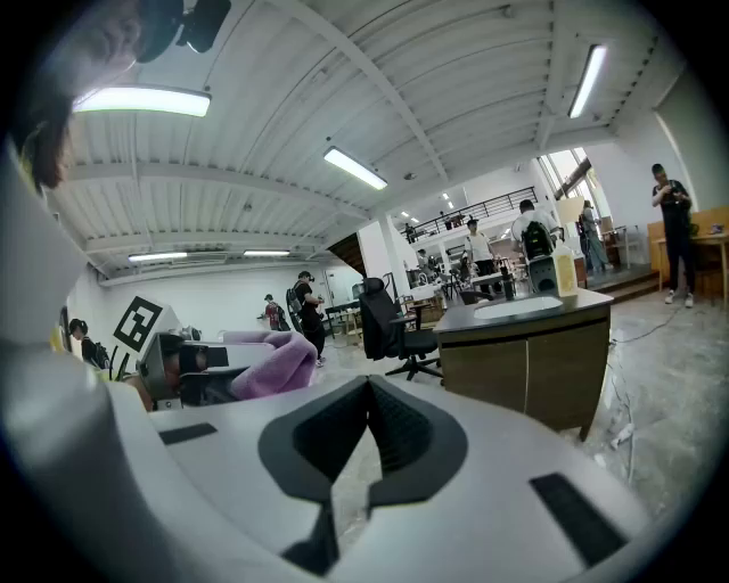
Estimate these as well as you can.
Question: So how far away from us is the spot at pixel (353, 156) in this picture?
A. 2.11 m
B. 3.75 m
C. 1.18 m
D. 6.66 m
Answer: A

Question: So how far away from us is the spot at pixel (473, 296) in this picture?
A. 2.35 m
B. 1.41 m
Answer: A

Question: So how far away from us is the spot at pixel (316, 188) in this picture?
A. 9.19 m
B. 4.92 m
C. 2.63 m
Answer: C

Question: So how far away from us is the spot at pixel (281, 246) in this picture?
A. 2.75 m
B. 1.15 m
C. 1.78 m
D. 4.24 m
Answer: D

